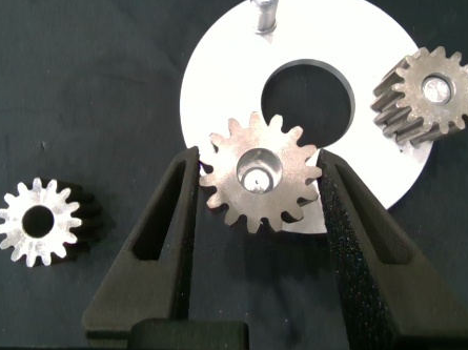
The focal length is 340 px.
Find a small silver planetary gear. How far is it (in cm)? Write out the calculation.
Location: (38, 223)
Opposite edges: (33, 264), (43, 187)
Size in pixels = sqrt((43 - 33)**2 + (264 - 187)**2) = 78 px
Real size ~ 3.7 cm
Distance = focal length * real size / size in pixels = 340 * 3.7 / 78 = 16.1 cm
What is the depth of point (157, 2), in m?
0.202
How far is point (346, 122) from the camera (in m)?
0.191
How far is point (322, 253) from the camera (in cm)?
18.2
